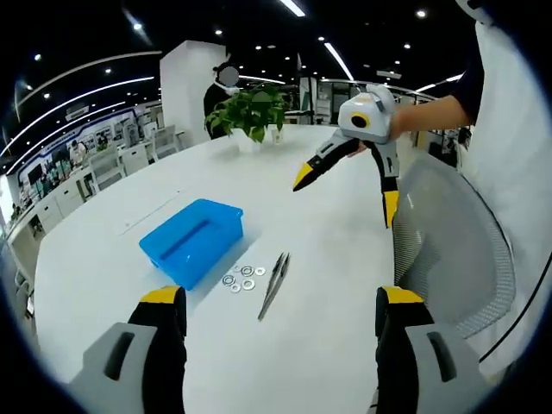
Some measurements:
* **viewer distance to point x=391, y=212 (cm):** 22.3
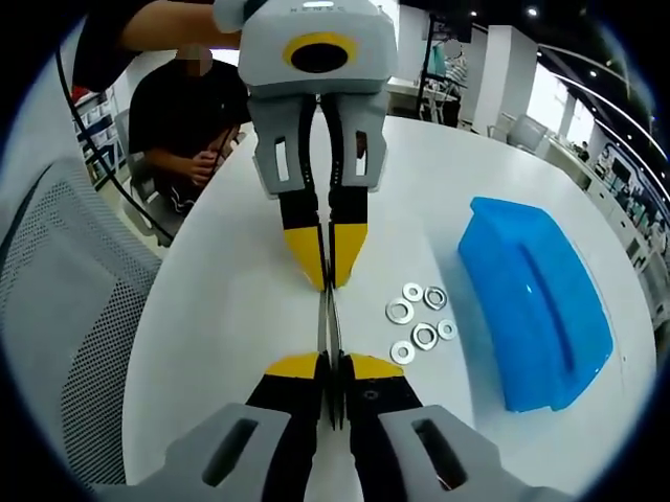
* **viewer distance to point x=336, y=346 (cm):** 12.5
